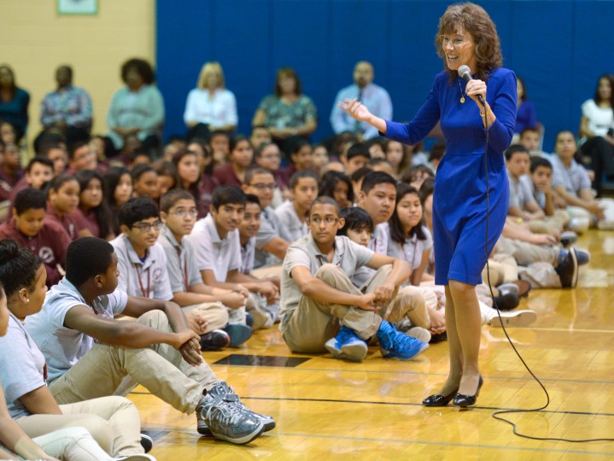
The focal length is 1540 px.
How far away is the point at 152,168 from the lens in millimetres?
10944

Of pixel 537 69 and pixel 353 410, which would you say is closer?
pixel 353 410

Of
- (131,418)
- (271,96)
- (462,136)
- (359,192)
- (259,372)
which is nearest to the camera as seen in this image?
(131,418)

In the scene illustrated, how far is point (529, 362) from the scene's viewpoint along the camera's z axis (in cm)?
735

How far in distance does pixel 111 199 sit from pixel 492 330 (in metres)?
3.22

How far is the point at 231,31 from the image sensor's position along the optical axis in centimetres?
1916

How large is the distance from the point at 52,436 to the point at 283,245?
18.4 feet

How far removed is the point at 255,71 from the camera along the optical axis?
19.3m

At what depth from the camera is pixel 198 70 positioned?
19298 mm

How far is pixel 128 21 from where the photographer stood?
63.3ft

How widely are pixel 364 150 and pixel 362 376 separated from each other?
18.6 ft

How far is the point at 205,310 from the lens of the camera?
7.80 m

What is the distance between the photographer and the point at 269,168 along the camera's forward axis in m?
13.8

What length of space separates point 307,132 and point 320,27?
2004mm

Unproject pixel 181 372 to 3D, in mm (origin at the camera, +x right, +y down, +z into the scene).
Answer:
(-435, 491, 5329)

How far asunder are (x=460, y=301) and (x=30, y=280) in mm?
1794

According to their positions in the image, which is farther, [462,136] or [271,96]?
[271,96]

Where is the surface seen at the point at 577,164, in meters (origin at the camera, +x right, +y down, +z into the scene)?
(2.83, -0.69, 16.07)

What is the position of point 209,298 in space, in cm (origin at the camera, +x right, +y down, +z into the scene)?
(-51, 35, 806)

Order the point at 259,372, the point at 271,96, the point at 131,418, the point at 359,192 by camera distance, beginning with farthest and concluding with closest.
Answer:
1. the point at 271,96
2. the point at 359,192
3. the point at 259,372
4. the point at 131,418

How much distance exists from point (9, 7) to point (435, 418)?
47.6 feet

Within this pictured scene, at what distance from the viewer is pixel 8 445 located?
4138 millimetres

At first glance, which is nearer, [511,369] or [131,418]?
[131,418]
